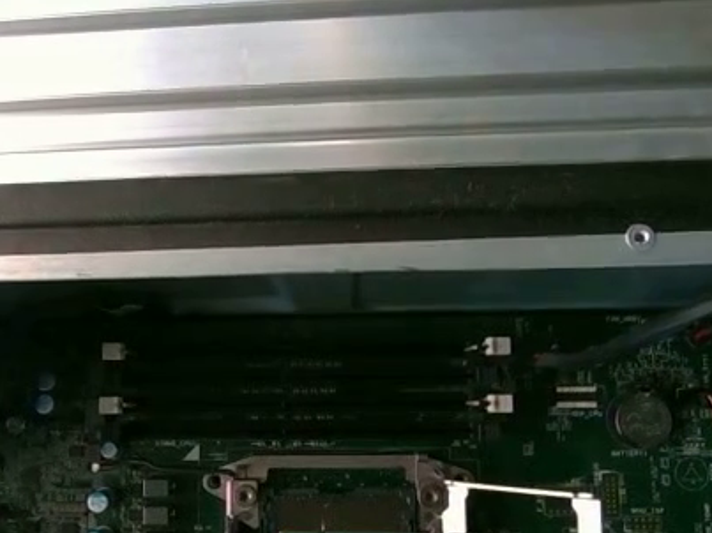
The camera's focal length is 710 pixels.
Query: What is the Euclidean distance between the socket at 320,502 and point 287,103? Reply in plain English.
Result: The distance from the socket at 320,502 to point 287,103 is 0.170 meters.
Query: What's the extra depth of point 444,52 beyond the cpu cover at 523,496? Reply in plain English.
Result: In this image, point 444,52 is behind the cpu cover at 523,496 by roughly 0.054 meters.
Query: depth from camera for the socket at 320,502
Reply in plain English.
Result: From the viewpoint of this photo, the socket at 320,502 is 0.259 meters away.
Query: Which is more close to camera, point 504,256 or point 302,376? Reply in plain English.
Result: Checking point 504,256 against point 302,376, the one with less depth is point 504,256.
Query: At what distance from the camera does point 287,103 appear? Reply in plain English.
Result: Point 287,103 lies at roughly 0.313 meters from the camera.
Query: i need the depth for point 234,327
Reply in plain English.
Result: Point 234,327 is at a depth of 0.274 meters.
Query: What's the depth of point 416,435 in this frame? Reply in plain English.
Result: The camera sees point 416,435 at a depth of 0.265 meters.
